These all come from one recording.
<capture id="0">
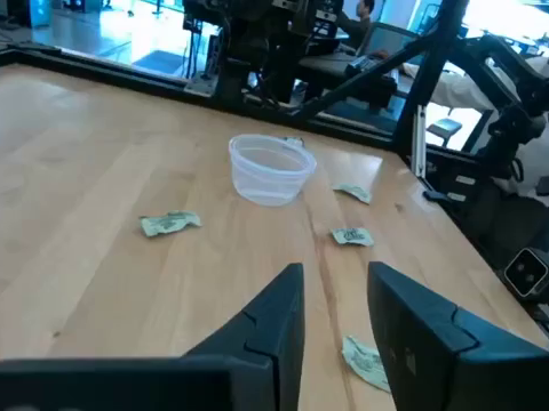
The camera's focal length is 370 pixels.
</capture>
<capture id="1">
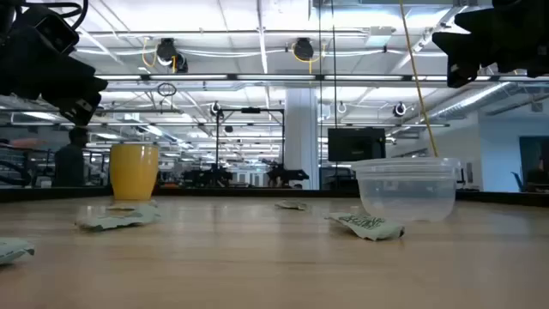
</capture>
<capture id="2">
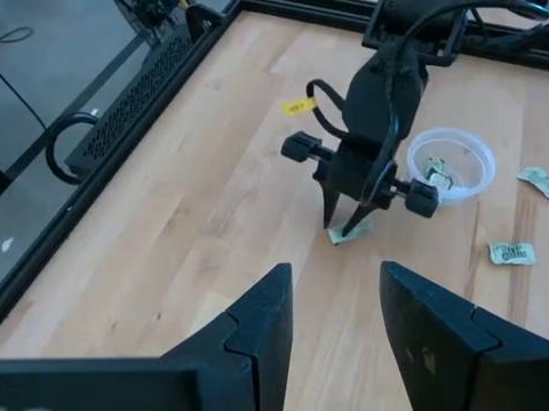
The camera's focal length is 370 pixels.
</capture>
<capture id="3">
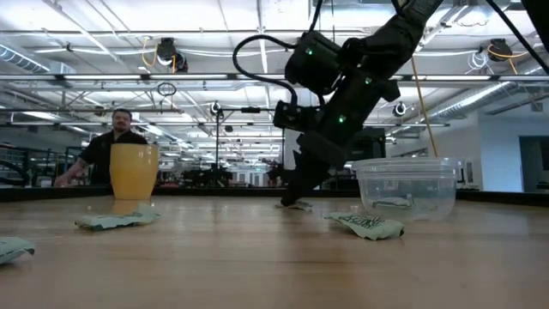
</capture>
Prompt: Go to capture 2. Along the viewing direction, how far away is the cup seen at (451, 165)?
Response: Approximately 488 mm.

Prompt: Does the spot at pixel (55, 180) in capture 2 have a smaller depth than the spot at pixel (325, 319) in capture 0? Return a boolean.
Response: False

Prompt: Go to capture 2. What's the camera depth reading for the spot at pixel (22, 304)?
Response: Approximately 449 mm.

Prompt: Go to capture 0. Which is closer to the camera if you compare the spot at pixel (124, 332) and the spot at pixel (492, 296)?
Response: The spot at pixel (124, 332).

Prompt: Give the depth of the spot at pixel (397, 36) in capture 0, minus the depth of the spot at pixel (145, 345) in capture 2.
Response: 2089 mm.

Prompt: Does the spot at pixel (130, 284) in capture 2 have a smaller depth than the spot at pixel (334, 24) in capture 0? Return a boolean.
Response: True

